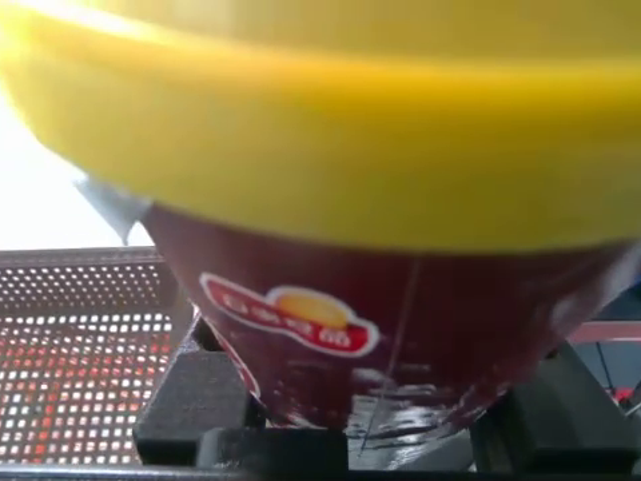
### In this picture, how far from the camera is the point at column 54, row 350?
roughly 422 mm

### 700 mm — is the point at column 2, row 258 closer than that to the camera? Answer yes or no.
yes

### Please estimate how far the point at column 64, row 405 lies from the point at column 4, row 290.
roughly 118 mm

